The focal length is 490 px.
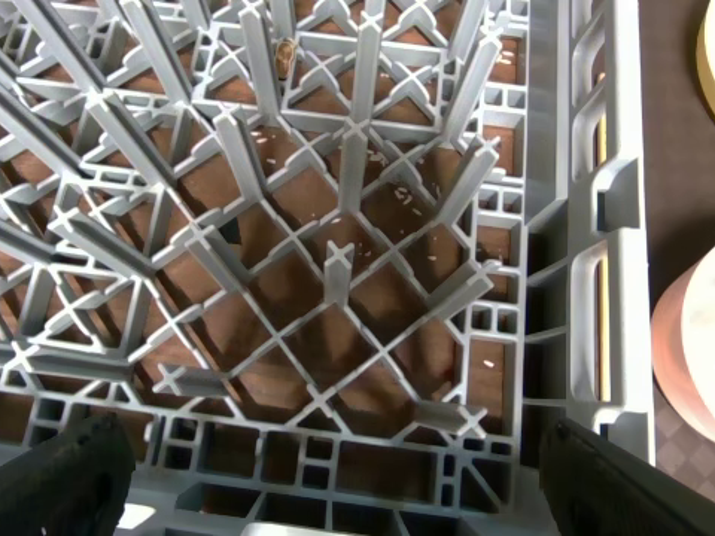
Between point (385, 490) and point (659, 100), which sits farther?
point (659, 100)

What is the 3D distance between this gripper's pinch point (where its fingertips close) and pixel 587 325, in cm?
15.1

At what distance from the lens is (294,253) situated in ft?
0.883

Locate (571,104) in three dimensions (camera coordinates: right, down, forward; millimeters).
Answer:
(105, -81, 242)

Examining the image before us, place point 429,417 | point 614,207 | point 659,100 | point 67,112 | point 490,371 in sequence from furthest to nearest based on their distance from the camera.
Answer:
point 659,100 > point 67,112 > point 490,371 > point 429,417 > point 614,207

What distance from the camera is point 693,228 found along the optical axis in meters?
0.288

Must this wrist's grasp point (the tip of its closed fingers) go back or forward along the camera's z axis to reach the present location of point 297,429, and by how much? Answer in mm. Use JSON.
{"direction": "forward", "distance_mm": 145}

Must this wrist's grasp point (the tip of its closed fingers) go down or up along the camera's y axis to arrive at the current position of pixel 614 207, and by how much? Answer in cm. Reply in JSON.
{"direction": "up", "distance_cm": 5.8}

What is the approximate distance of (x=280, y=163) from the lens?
0.935ft

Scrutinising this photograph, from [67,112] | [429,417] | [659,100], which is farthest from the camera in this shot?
[659,100]

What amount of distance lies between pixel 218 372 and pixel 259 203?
97mm

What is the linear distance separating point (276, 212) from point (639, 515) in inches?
9.29

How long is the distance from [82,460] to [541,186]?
245mm

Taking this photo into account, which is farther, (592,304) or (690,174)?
(690,174)

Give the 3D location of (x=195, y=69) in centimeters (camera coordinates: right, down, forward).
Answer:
(-9.9, -12.2, 29.0)

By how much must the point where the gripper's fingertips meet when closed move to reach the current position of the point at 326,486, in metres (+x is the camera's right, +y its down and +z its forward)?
(-0.010, 0.074, 0.142)

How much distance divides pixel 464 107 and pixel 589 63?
0.062m

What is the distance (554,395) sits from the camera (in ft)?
0.735

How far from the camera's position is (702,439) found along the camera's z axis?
25.8 cm

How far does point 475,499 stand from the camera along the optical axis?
240mm

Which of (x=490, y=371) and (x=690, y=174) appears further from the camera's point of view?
(x=690, y=174)

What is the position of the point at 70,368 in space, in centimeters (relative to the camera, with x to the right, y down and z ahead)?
(-14.1, 4.9, 23.0)

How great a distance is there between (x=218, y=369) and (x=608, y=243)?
0.191 metres

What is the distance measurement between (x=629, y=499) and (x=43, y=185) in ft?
0.993

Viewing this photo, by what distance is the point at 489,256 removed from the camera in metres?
0.275

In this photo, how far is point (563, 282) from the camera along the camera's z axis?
0.739ft

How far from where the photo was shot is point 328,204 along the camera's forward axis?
11.02 inches
